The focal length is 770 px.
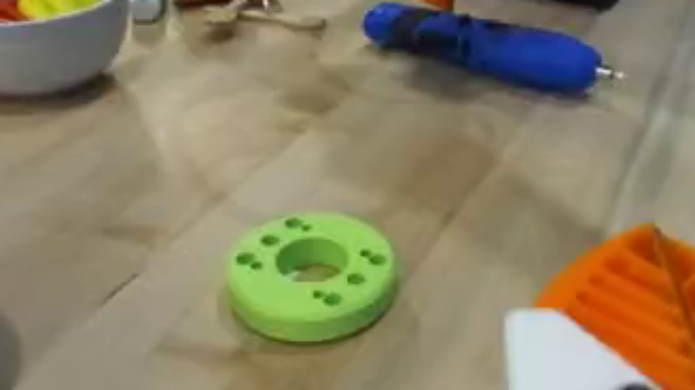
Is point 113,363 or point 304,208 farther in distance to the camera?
point 304,208

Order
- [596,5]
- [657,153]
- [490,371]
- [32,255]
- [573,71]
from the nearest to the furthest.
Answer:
[490,371] < [32,255] < [657,153] < [573,71] < [596,5]

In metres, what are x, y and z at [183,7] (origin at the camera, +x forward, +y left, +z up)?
(0.763, 0.150, 0.175)

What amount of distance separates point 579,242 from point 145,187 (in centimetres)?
27.5

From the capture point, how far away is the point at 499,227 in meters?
0.467

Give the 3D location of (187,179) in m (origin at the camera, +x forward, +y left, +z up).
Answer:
(0.521, 0.101, 0.010)

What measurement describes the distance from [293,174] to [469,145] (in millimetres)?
127

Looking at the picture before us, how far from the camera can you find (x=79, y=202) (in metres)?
0.501

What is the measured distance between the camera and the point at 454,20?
0.638 m

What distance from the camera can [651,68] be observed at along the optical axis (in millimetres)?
649

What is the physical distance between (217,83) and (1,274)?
241 mm

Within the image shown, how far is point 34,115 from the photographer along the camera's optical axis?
0.594m

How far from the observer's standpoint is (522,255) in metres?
0.445

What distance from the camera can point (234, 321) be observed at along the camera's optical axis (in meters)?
0.409

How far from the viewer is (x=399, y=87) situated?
0.623 m

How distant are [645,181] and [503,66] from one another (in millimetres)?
160

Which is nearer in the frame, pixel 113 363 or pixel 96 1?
pixel 113 363

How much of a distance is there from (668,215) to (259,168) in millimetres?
270

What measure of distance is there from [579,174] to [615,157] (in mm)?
39

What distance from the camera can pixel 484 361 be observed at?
376 millimetres

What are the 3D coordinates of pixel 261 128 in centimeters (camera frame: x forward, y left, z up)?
(57.4, 6.0, 4.8)

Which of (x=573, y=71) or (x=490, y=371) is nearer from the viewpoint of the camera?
(x=490, y=371)

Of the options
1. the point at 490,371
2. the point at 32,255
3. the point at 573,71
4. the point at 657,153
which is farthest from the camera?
the point at 573,71
